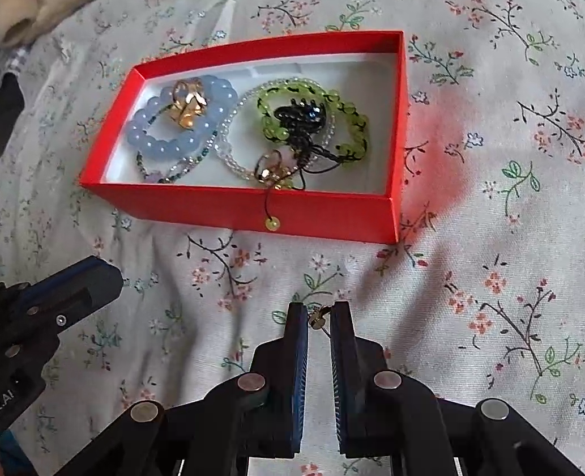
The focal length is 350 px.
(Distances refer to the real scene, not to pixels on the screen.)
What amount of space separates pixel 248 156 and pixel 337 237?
6.6 cm

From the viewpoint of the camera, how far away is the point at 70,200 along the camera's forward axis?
0.28 m

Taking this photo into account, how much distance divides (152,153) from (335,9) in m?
0.18

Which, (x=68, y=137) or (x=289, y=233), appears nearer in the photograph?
(x=289, y=233)

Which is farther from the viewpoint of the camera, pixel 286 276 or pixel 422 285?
pixel 286 276

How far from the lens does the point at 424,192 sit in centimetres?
18.4

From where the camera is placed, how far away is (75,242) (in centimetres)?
25.9

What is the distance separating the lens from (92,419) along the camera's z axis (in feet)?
0.69

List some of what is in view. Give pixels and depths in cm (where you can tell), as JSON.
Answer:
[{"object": "gold ornament", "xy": [188, 107], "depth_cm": 18.5}, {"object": "red box", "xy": [246, 204], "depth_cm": 16.4}, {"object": "flowered bedcover", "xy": [557, 80], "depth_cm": 16.7}, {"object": "small gold stud", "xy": [318, 319], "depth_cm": 18.4}, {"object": "small green bead", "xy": [272, 223], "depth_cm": 15.8}, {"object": "green beaded bracelet", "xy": [357, 124]}]

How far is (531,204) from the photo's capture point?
0.514 feet

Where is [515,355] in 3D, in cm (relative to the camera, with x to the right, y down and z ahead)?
(11.1, 6.1, 14.4)

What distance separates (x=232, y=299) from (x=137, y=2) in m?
0.41

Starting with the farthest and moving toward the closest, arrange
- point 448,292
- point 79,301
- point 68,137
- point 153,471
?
point 68,137 > point 448,292 > point 79,301 > point 153,471

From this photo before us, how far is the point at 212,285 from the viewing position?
0.693 ft

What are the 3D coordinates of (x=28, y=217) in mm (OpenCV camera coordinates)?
(-311, -20, 321)

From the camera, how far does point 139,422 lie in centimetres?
6.6

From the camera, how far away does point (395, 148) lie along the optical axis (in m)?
0.13

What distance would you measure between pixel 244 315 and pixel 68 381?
17.7 cm
